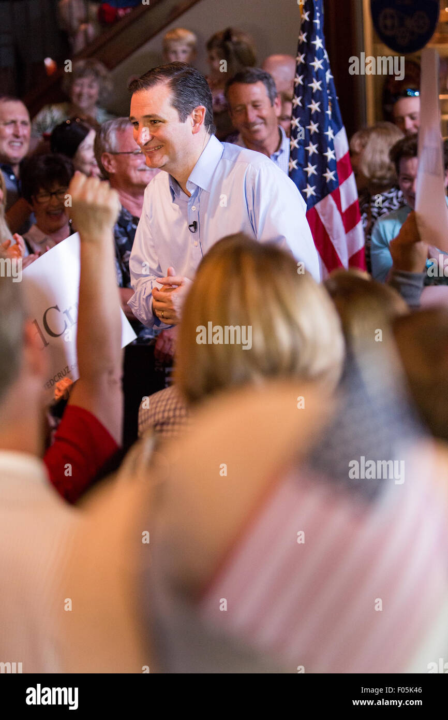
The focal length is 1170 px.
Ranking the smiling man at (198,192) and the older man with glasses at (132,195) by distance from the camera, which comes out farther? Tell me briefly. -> The older man with glasses sits farther back.
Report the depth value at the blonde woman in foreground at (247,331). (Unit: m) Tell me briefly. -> Its depth is about 1.73m.
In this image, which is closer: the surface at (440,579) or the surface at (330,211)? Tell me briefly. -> Pretty sure it's the surface at (440,579).
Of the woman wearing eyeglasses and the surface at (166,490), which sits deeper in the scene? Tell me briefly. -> The woman wearing eyeglasses lies farther out.
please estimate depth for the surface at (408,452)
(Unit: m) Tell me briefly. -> I'd say 1.65m.
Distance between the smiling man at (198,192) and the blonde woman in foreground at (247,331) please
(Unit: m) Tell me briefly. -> Best guess: 1.04m.
